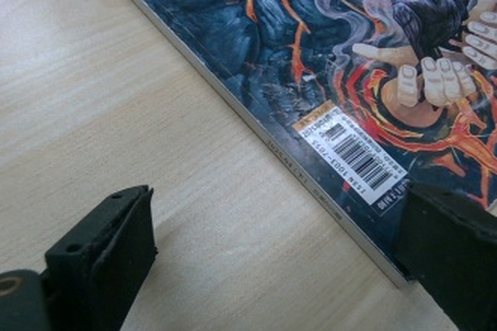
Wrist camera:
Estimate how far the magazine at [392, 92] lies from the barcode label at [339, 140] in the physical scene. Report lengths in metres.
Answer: I get 0.033 metres.
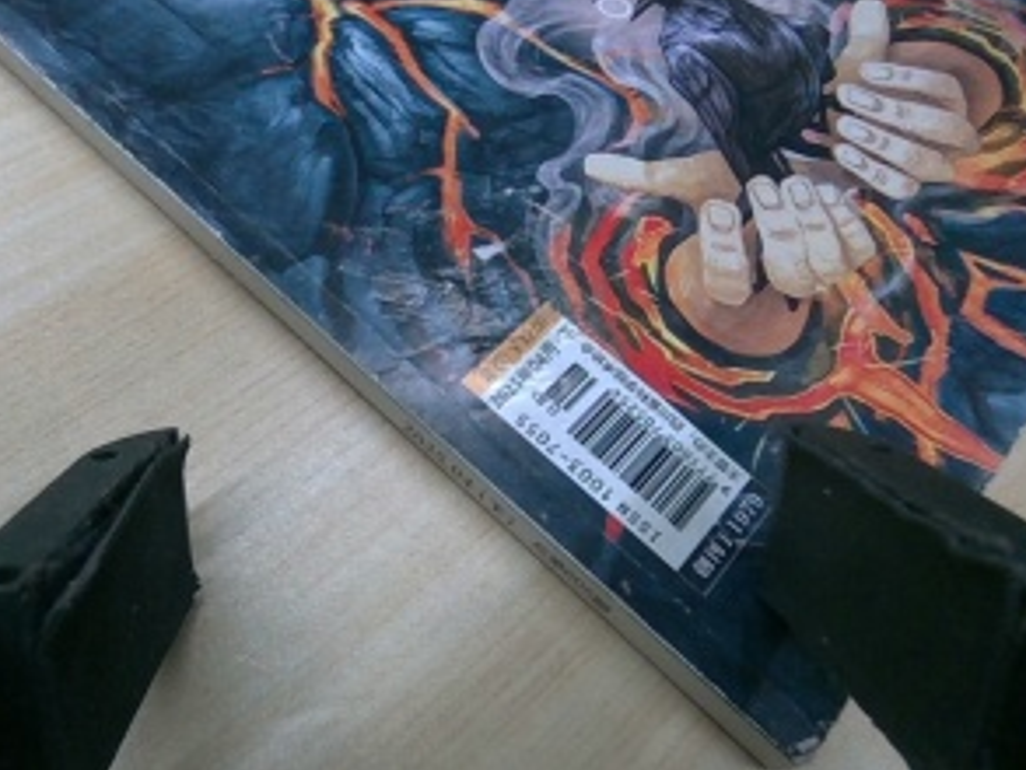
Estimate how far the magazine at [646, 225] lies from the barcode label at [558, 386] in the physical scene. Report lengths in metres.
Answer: I get 0.035 metres.
